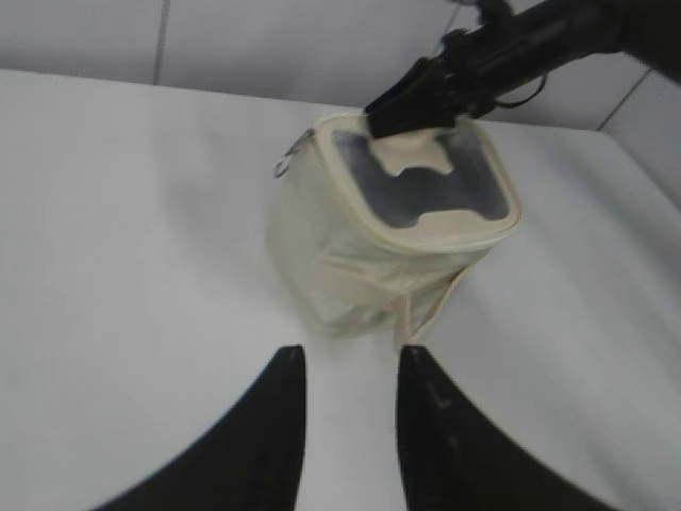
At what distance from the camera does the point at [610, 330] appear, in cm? around 57.8 cm
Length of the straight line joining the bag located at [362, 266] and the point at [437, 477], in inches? around 12.7 in
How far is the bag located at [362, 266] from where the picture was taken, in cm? around 40.0 cm
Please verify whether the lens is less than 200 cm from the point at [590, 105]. yep
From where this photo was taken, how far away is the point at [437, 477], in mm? around 79 mm
